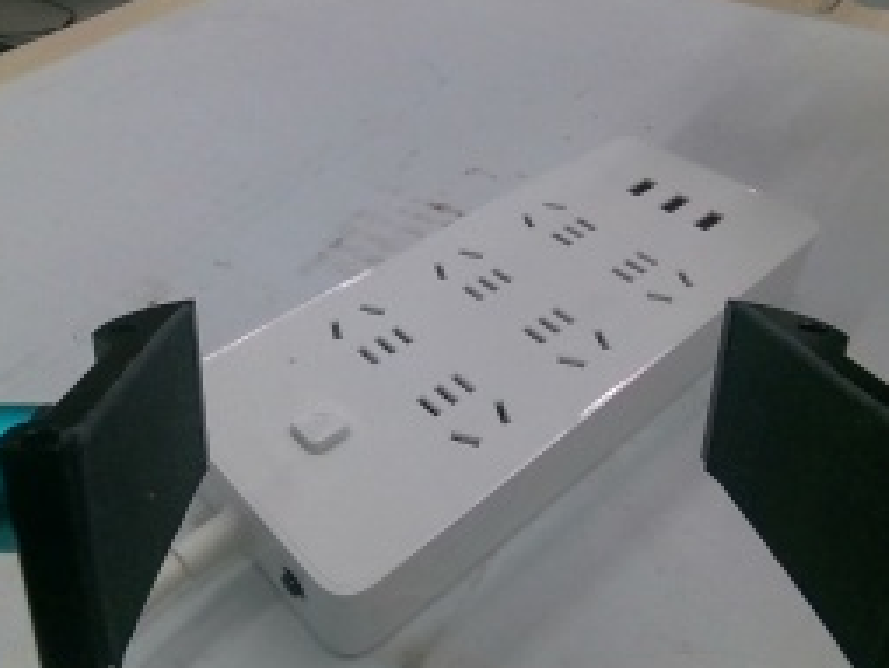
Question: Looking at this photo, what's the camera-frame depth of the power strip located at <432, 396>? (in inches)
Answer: 8.1 in.

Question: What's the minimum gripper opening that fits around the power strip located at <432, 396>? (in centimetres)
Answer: 9.1 cm.

